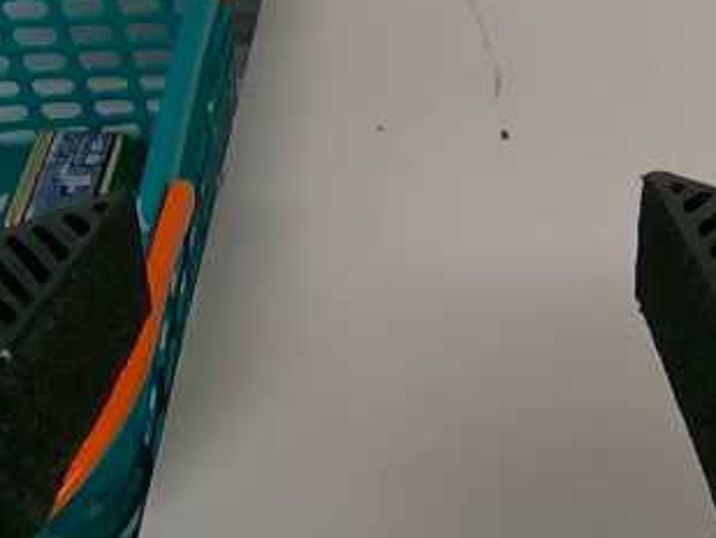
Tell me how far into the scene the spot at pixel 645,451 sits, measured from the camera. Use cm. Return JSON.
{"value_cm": 31.8}

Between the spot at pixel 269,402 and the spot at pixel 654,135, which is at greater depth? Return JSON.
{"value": "spot at pixel 654,135"}

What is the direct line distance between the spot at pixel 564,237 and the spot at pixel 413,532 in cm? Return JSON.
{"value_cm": 14.2}

